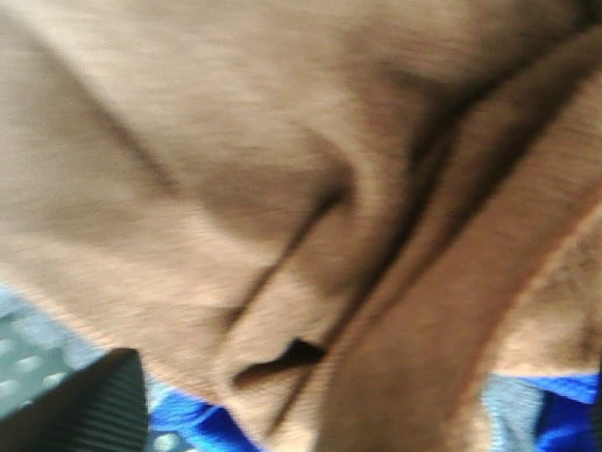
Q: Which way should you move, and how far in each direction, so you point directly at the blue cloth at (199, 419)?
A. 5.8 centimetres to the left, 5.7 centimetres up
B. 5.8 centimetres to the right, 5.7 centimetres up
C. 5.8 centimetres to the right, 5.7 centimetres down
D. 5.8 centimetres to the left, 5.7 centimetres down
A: D
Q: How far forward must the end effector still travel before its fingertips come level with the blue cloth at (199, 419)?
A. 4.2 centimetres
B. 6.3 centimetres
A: B
